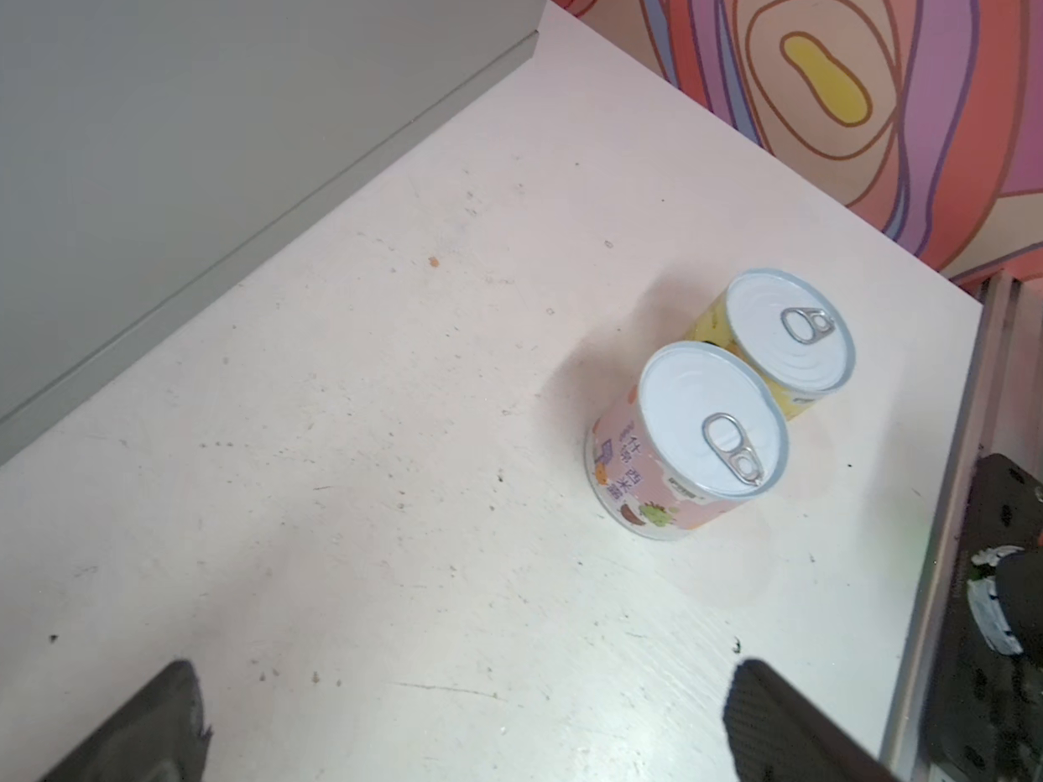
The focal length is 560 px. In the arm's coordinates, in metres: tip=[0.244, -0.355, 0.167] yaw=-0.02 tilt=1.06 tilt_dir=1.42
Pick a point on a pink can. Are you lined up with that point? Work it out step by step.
Pink can: at (687, 445)
Spot straight below the gripper: (371, 743)
Offset right in the image ≈ 0.124 m
Offset up in the image ≈ 0.102 m
Image right, in the arm's axes = (cos(yaw), sin(yaw)) = (cos(-0.02), sin(-0.02)) = (1.000, -0.020)
Image up, in the arm's axes = (-sin(yaw), cos(yaw)) = (0.020, 1.000)
Move = offset right × image right + offset up × image up = 0.124 × (1.000, -0.020) + 0.102 × (0.020, 1.000) = (0.126, 0.100) m
Target = tip + move = (0.244, -0.355) + (0.126, 0.100) = (0.370, -0.255) m
Length of the move = √(0.126² + 0.100²) = 0.161 m
Lined up (within 0.02 m)? 0.161 ≥ 0.02, so no
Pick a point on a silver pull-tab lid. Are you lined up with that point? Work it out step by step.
Silver pull-tab lid: at (737, 456)
Spot straight below the gripper: (371, 743)
Offset right in the image ≈ 0.148 m
Offset up in the image ≈ 0.100 m
Image right, in the arm's axes = (cos(yaw), sin(yaw)) = (cos(-0.02), sin(-0.02)) = (1.000, -0.020)
Image up, in the arm's axes = (-sin(yaw), cos(yaw)) = (0.020, 1.000)
Move = offset right × image right + offset up × image up = 0.148 × (1.000, -0.020) + 0.100 × (0.020, 1.000) = (0.150, 0.097) m
Target = tip + move = (0.244, -0.355) + (0.150, 0.097) = (0.394, -0.258) m
Length of the move = √(0.150² + 0.097²) = 0.179 m
Lined up (within 0.02 m)? 0.179 ≥ 0.02, so no
